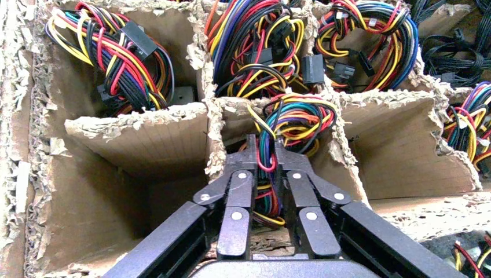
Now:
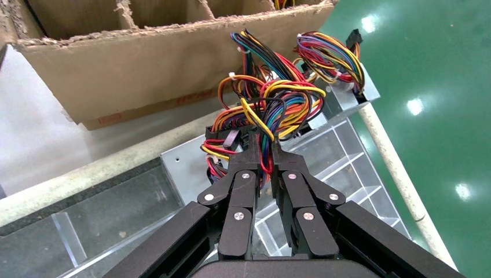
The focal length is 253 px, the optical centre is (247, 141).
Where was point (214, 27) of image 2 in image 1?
hidden
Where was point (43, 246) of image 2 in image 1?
out of view
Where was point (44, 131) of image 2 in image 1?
hidden
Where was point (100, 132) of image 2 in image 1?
hidden
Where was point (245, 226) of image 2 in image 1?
on the gripper
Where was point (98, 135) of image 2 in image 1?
hidden
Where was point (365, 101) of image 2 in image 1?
out of view
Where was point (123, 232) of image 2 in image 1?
out of view
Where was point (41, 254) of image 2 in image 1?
out of view
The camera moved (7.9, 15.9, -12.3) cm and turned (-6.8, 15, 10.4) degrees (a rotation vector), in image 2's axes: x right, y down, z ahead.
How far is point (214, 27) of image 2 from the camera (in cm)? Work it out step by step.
In image 1: hidden, so can't triangulate
Depth by eye ~ 28.4 cm
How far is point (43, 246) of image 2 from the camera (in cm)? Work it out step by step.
In image 1: out of view, so can't triangulate
Depth by eye ~ 32.2 cm
